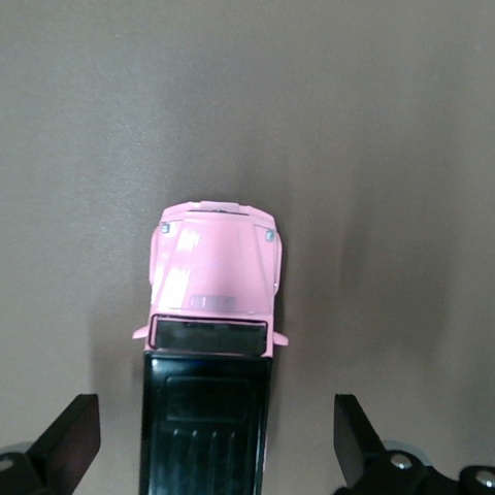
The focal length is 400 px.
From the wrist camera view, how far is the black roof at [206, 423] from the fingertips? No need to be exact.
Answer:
The fingertips are 3 cm from the black roof at [206, 423].
